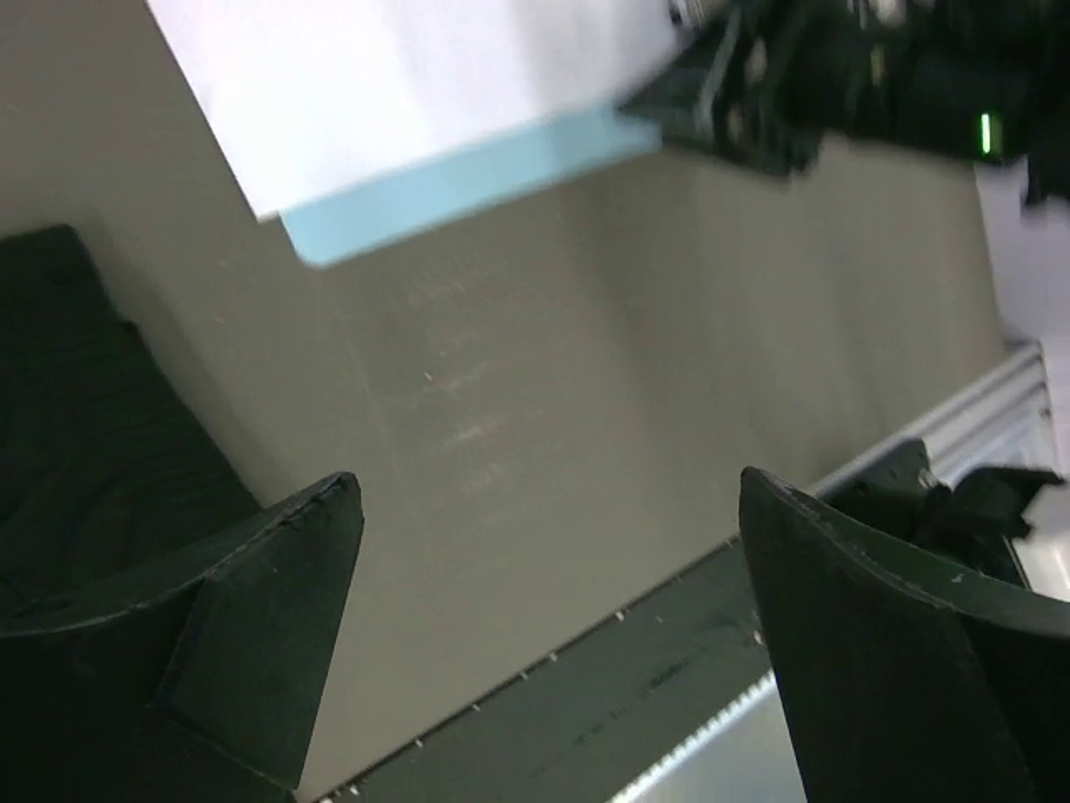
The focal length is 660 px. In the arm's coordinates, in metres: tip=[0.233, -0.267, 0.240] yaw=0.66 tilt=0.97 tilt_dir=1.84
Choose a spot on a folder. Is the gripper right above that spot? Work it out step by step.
Folder: pixel (468, 181)
Spot straight below the gripper: (349, 438)
Gap right in the picture ≈ 0.065 m
Gap up in the picture ≈ 0.146 m
Picture right, in the arm's axes = (cos(yaw), sin(yaw)) = (cos(0.66), sin(0.66)) = (0.790, 0.613)
Picture up, in the arm's axes = (-sin(yaw), cos(yaw)) = (-0.613, 0.790)
Move = gap right * picture right + gap up * picture up = 0.065 * (0.790, 0.613) + 0.146 * (-0.613, 0.790) = (-0.038, 0.155) m
Goal = tip + move = (0.233, -0.267) + (-0.038, 0.155) = (0.195, -0.112) m
Length of the move = sqrt((-0.038)^2 + 0.155^2) = 0.160 m
Lined up (within 0.02 m)? 0.160 >= 0.02, so no
